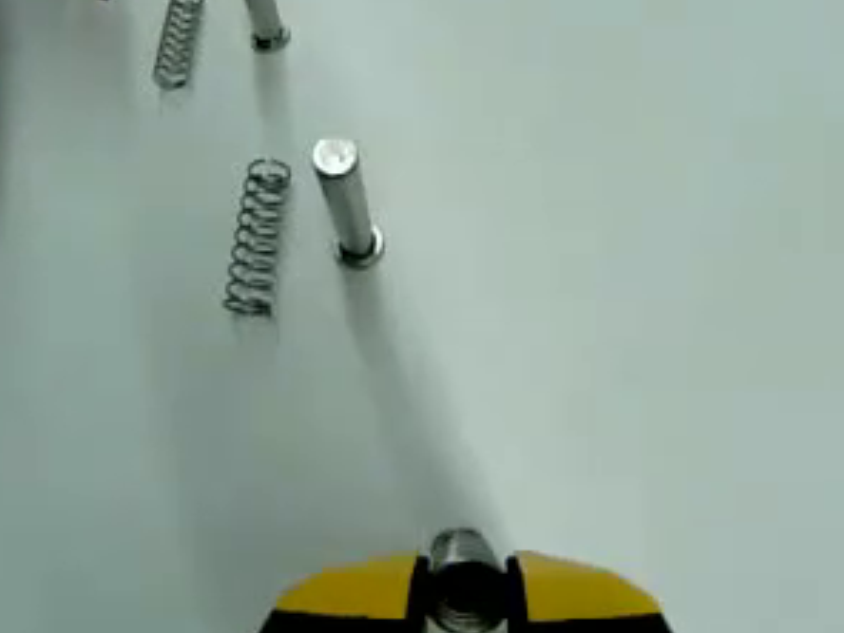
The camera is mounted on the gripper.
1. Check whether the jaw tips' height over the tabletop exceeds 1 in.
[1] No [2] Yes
2
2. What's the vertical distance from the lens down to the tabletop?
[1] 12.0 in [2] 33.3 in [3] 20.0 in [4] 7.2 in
4
